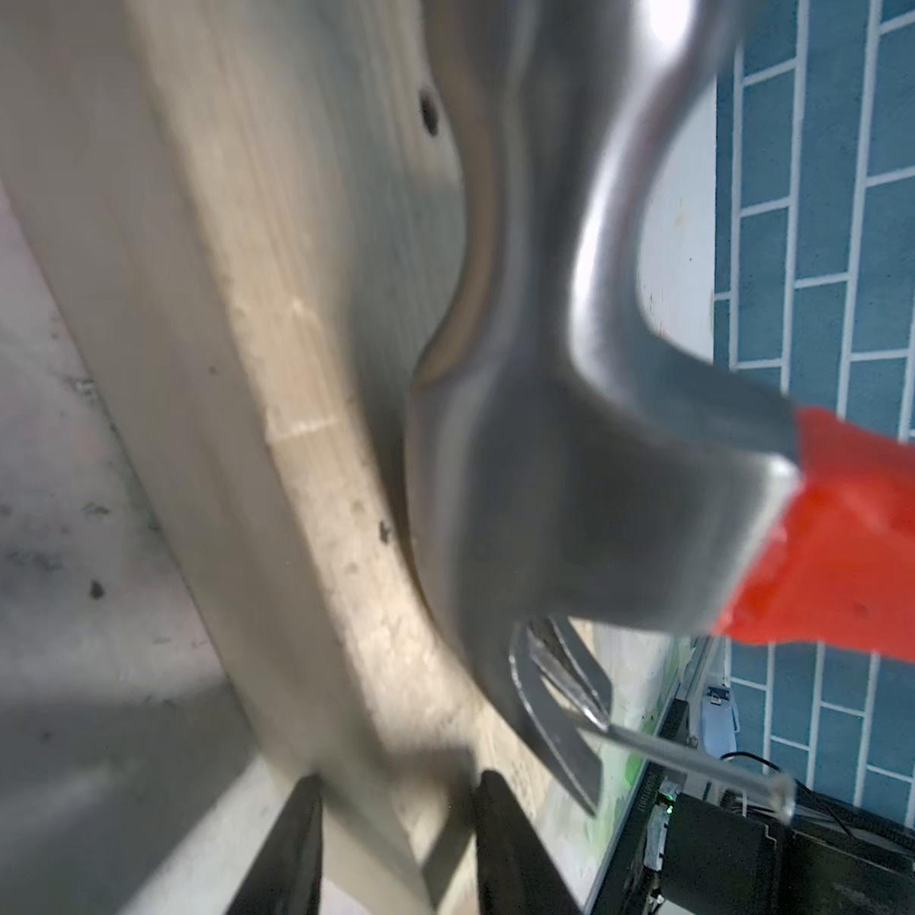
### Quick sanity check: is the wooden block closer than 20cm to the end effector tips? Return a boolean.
true

